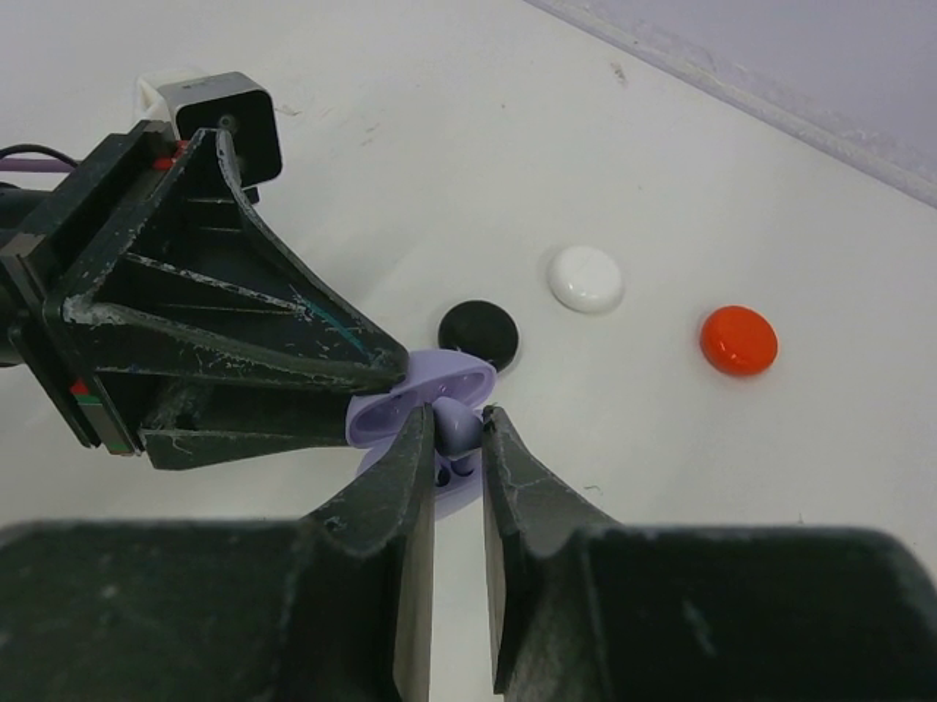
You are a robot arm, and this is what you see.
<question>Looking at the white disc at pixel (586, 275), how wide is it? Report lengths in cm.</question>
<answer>That'd be about 5cm.</answer>
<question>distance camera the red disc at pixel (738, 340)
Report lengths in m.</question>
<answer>Estimated at 0.37m.</answer>
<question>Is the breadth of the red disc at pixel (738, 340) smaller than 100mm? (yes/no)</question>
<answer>yes</answer>
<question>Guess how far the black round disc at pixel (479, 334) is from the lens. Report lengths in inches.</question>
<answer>About 13in.</answer>
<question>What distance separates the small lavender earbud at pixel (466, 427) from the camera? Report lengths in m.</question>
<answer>That's 0.14m.</answer>
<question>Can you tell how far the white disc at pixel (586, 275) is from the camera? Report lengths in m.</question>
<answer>I'd estimate 0.38m.</answer>
